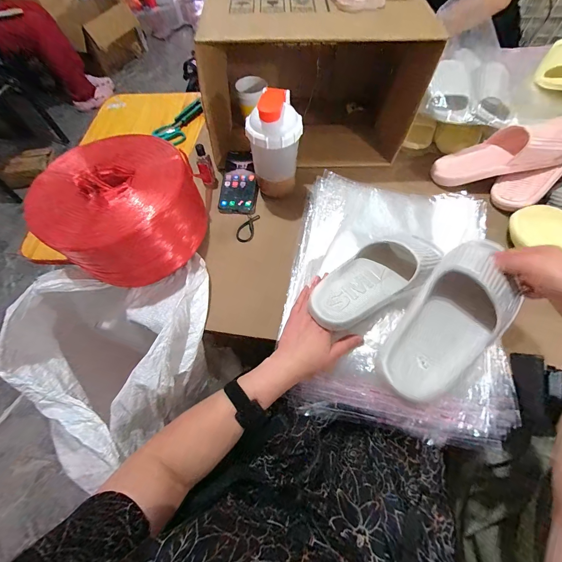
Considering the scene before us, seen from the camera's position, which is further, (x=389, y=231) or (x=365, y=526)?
(x=389, y=231)

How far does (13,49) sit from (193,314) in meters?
2.044

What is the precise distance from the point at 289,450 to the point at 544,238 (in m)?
0.549

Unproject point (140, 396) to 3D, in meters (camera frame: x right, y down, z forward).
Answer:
(-0.219, 0.180, 0.442)

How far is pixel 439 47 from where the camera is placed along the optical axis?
46.8cm

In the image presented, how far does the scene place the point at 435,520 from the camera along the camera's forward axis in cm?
43.3

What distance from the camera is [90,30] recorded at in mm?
1969

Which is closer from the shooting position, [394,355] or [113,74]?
[394,355]

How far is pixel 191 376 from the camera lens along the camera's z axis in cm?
49.1

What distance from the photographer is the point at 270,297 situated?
0.570 metres

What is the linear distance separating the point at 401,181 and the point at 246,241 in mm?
367

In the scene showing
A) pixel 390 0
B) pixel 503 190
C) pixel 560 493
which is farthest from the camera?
pixel 503 190

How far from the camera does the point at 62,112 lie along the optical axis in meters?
1.860

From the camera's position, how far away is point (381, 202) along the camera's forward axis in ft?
1.850

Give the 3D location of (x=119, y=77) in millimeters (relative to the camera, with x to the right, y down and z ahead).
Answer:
(-1256, -1576, 2156)

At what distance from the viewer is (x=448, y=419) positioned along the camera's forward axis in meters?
0.396

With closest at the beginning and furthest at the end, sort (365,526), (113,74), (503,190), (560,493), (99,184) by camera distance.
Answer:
1. (560,493)
2. (365,526)
3. (99,184)
4. (503,190)
5. (113,74)

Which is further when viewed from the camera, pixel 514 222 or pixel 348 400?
pixel 514 222

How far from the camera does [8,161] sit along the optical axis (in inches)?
66.73

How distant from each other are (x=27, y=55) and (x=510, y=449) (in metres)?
2.615

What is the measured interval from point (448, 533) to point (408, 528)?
0.081 m

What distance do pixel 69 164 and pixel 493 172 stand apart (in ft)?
2.717

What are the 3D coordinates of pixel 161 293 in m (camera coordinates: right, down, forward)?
(-0.215, 0.021, 0.506)
